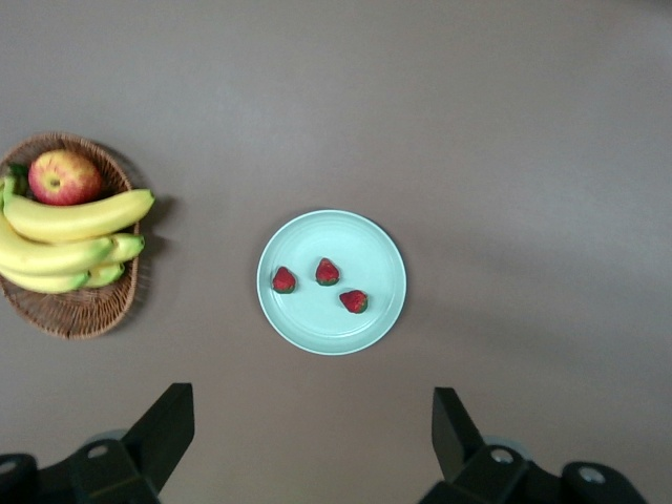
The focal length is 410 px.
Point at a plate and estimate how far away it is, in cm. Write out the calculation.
Pixel: (309, 317)
Edges: (257, 282), (405, 282)
Apparent size = 405 - 257 = 148 px
Physical size ≈ 19.9 cm
Depth = focal length · physical size / apparent size = 410 · 19.9 / 148 = 55.1 cm
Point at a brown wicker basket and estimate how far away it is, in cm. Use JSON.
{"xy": [82, 314], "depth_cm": 58.1}
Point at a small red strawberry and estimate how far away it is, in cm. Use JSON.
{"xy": [284, 280], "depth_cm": 54.5}
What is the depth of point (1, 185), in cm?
49.8
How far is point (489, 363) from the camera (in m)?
0.574
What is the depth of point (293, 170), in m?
0.542
